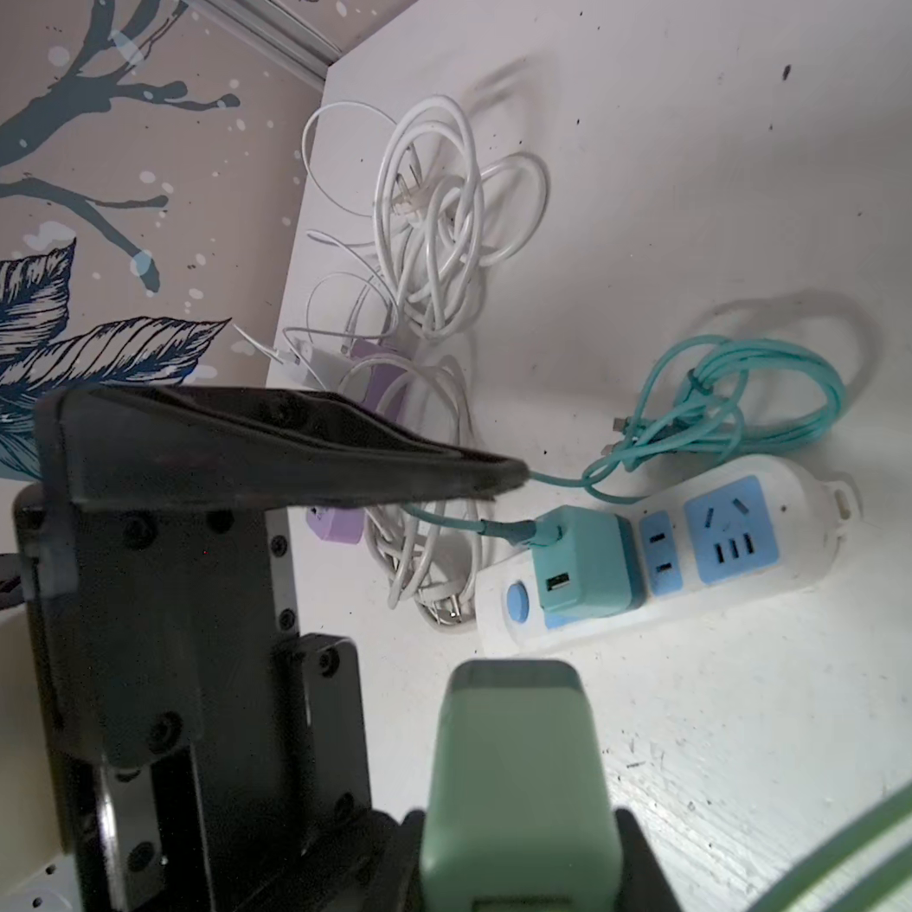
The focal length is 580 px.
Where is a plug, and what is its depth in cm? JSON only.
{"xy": [588, 584], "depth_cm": 23.4}
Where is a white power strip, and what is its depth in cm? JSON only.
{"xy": [722, 555], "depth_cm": 23.7}
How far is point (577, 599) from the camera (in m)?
0.232
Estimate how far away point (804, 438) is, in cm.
24.2
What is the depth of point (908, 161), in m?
0.231
